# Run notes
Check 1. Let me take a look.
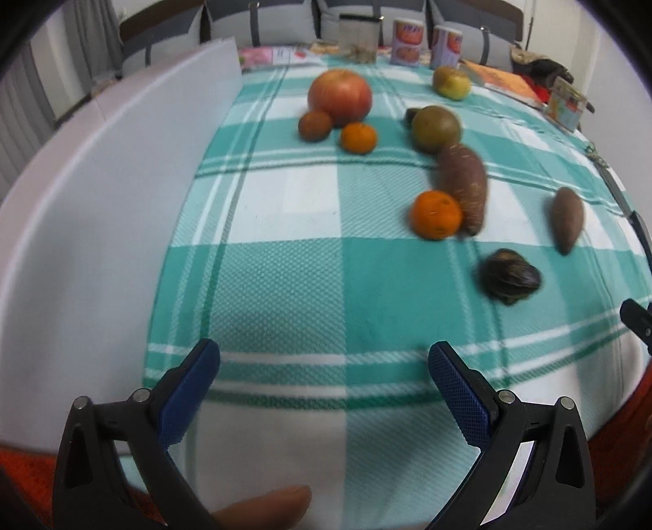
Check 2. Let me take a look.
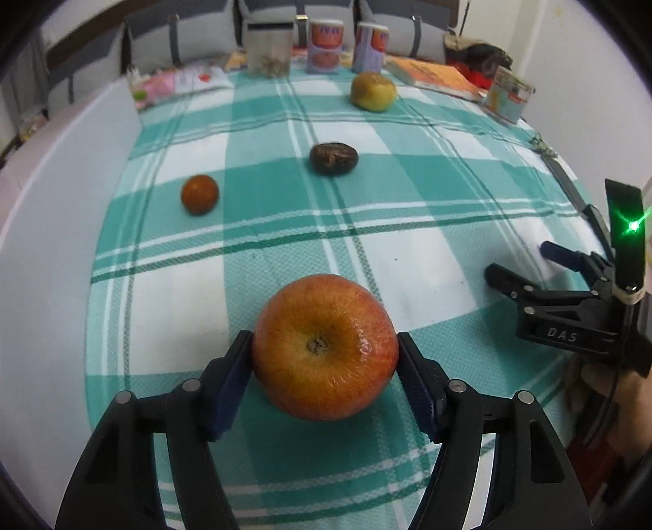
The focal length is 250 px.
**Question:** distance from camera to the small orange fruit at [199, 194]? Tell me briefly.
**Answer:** Approximately 0.165 metres.

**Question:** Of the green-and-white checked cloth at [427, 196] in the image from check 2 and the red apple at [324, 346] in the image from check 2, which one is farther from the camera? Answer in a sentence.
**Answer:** I'd go with the green-and-white checked cloth.

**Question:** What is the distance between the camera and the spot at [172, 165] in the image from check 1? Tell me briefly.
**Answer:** 0.159 metres, roughly.

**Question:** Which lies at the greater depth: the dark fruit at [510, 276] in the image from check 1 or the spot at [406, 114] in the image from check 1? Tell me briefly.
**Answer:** Probably the spot at [406, 114] in the image from check 1.

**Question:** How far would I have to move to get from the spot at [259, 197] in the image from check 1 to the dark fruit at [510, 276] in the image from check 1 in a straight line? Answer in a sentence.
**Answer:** My estimate is 0.176 metres.

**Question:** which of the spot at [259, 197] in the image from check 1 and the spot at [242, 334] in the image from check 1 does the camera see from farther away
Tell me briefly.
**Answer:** The spot at [259, 197] in the image from check 1.

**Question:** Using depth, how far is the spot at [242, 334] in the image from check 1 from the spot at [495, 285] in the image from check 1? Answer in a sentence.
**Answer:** I get 0.145 metres.

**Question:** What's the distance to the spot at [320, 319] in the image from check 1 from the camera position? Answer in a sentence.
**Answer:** Its depth is about 0.129 metres.

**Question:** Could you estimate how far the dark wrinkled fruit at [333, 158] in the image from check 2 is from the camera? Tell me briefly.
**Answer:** 0.192 metres from the camera.

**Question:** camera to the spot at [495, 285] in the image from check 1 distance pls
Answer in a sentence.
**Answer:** That's 0.121 metres.

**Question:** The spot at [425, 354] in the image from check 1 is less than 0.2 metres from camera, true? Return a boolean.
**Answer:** true

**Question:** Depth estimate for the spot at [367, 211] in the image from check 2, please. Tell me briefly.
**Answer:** About 0.192 metres from the camera.

